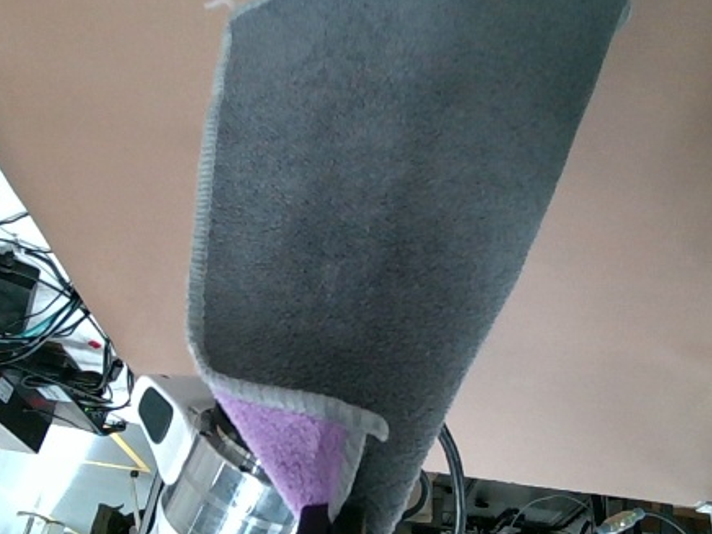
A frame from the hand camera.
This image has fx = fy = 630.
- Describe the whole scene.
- A two-sided cloth lies across a plain tan surface, with one corner folded over near the bottom of the view. Beside that corner is a white and shiny metal piece of robotic equipment. Dark cables and boxes are bunched up beyond the surface on the left, with more clutter along the bottom right.
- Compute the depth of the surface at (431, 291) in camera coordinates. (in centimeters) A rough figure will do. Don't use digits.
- nineteen centimetres
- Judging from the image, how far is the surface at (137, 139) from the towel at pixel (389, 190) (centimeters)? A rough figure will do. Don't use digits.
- forty-eight centimetres
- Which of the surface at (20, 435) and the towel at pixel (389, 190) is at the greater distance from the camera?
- the surface at (20, 435)
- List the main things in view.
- Cloth, tabletop, robot arm part, cables, black boxes
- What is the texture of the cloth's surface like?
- It has a soft, fuzzy pile, like microfiber.
